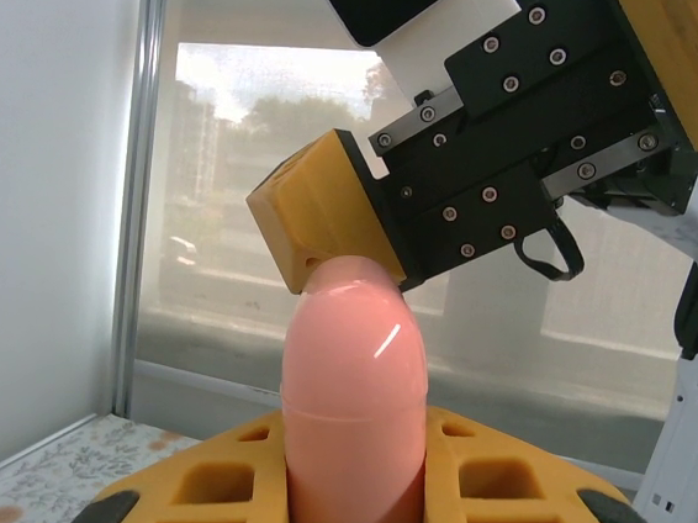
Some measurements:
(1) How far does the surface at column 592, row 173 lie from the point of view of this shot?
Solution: 16.2 centimeters.
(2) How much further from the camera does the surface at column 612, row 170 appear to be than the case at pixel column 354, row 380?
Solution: 10.1 centimeters.
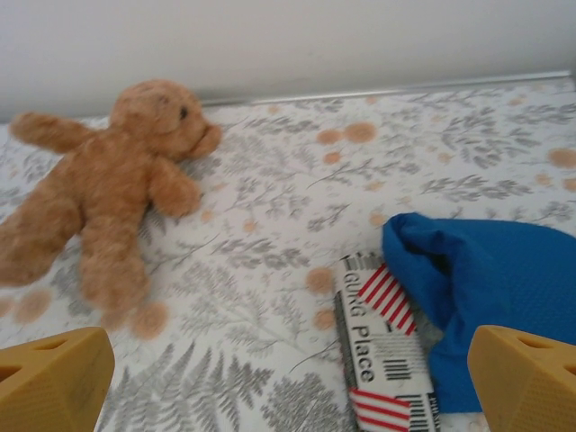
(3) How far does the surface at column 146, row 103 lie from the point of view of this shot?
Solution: 41.1 centimeters.
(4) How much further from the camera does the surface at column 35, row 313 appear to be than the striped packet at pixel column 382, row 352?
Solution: 11.4 centimeters.
